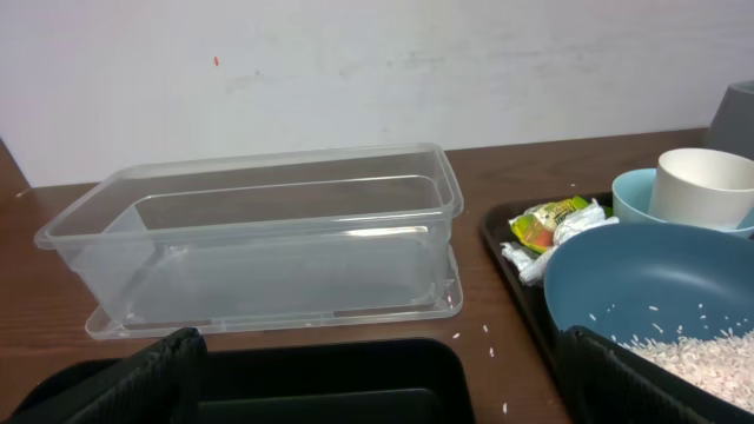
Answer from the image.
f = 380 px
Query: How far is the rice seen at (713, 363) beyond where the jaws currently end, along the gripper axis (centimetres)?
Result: about 11.3 centimeters
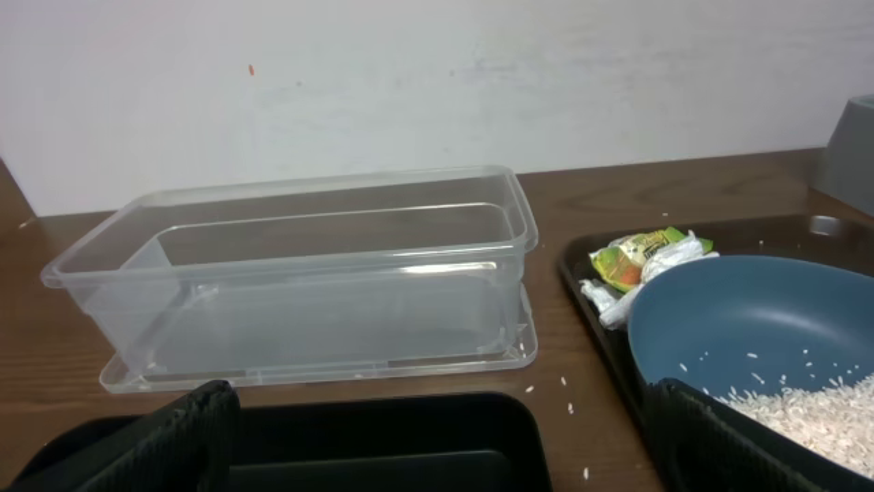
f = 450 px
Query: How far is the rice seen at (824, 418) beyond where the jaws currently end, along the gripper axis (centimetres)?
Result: about 11.5 centimeters
